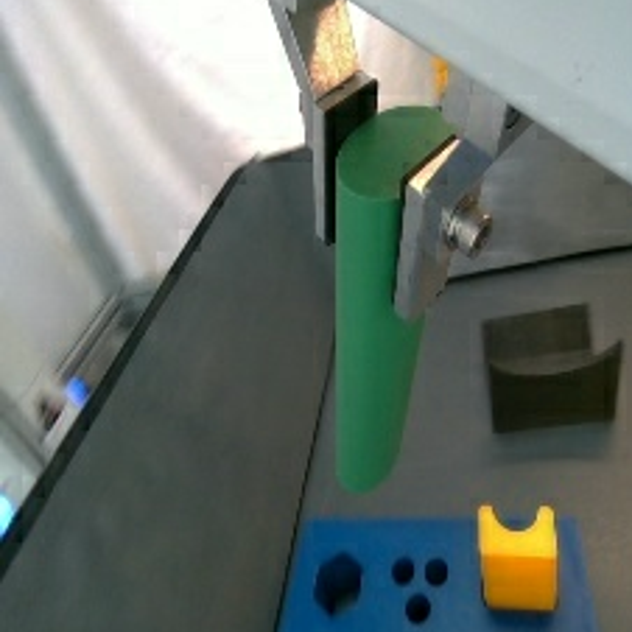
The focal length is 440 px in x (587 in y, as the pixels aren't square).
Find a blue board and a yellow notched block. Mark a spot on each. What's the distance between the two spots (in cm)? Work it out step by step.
Blue board: at (373, 608), depth ≈ 34.0 cm
Yellow notched block: at (518, 566), depth ≈ 28.8 cm
Gap across the image ≈ 10.3 cm
Depth gap = 34.0 - 28.8 = 5.2 cm
Total distance = sqrt(gap across the image^2 + depth gap^2) = sqrt(10.3^2 + 5.2^2) = 11.5 cm
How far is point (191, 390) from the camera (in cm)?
46.2
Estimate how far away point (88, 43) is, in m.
0.800
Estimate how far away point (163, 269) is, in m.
1.014
